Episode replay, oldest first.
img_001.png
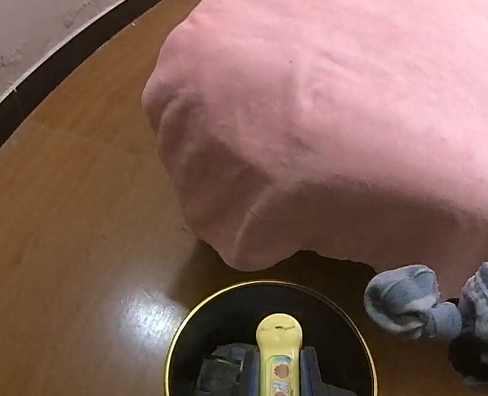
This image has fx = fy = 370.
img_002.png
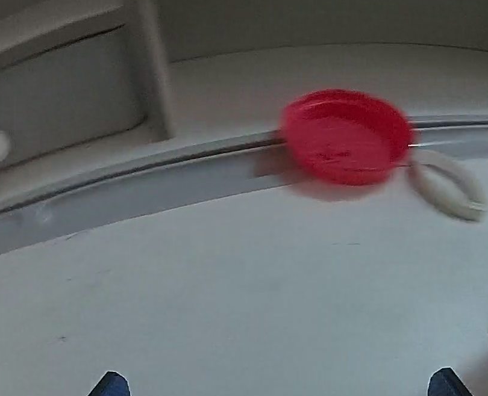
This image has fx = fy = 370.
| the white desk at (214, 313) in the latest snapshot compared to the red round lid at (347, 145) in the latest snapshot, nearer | the white desk |
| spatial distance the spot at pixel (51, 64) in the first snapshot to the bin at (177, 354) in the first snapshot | 88.4 cm |
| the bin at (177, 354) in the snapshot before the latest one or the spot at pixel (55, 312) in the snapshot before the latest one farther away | the spot at pixel (55, 312) in the snapshot before the latest one |
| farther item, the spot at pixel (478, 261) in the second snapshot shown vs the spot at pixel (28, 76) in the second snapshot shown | the spot at pixel (28, 76) in the second snapshot shown |
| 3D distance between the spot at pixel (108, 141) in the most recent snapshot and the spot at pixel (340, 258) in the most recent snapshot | 19.5 cm |
